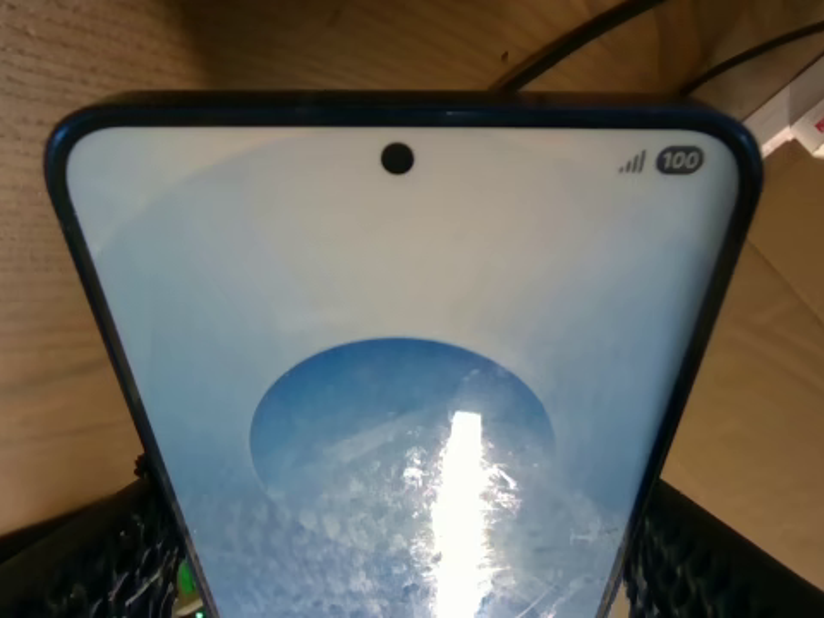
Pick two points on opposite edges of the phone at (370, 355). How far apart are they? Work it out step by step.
Actual size ≈ 7.6 cm
Edge pixels: (110, 355), (701, 355)
Size in pixels = 701 - 110 = 591 px
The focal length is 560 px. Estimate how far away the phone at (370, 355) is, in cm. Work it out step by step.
Distance from the camera = focal length × actual size / size in pixels = 560 × 7.6 / 591 = 7.2 cm
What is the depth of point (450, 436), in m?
0.078
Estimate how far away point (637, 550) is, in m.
0.089
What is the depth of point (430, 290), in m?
0.067
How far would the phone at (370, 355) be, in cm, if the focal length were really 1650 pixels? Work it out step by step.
Distance from the camera = focal length × actual size / size in pixels = 1650 × 7.6 / 591 = 21.2 cm
